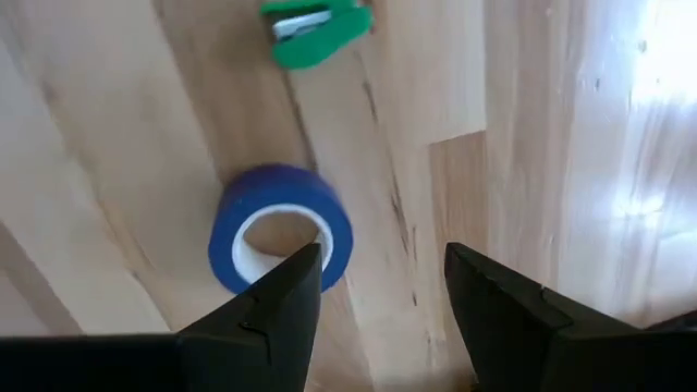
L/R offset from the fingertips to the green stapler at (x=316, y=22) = 1.0 inches left
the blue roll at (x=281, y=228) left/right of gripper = left
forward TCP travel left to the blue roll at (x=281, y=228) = 2.3 inches
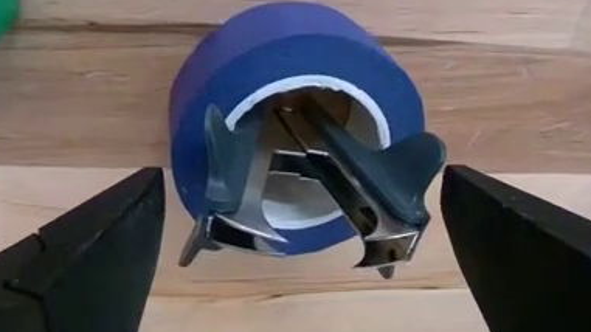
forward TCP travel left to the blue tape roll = 0.5 inches
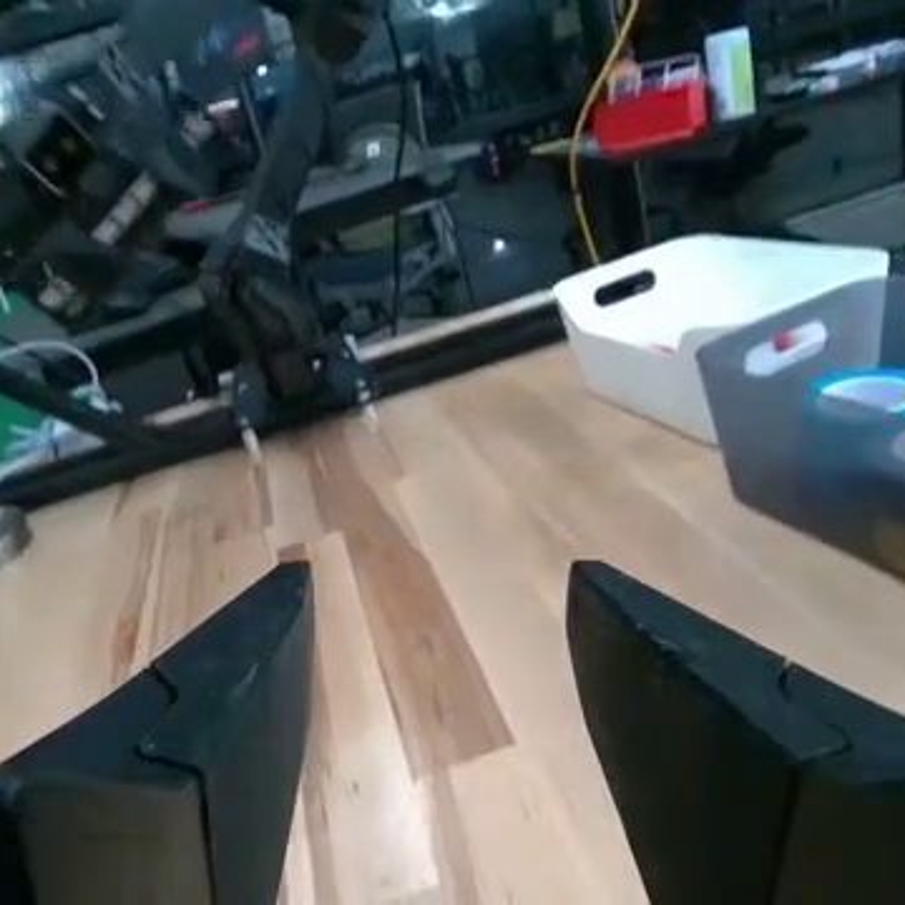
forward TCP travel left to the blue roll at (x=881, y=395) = 11.0 inches
